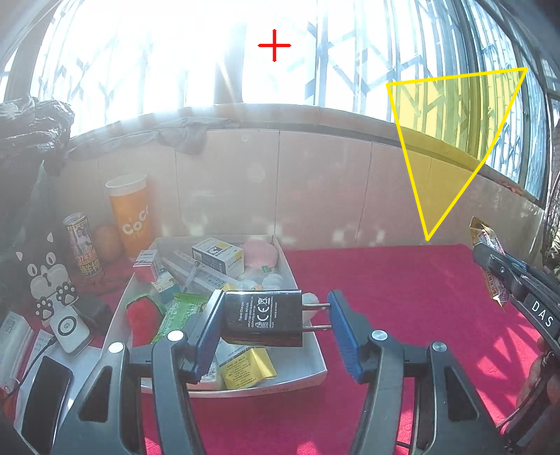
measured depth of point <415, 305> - 31.1 centimeters
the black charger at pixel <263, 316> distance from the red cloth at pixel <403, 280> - 38.6 centimeters
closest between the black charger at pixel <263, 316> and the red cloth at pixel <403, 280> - The black charger
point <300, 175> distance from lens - 40.3 centimeters
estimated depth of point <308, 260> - 43.8 centimeters
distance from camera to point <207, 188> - 39.1 centimeters
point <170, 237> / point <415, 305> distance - 50.4 centimeters
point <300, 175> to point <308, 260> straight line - 17.2 centimeters
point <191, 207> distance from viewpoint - 40.3 centimeters
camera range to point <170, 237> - 42.4 centimeters
